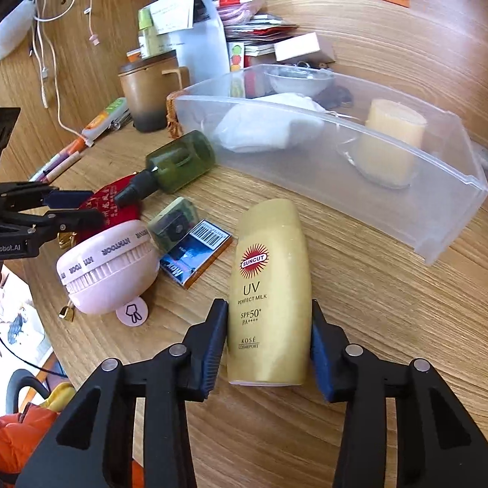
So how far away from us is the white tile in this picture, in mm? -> I can't see the white tile here.
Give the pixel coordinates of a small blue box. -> (195, 255)
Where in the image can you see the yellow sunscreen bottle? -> (271, 292)
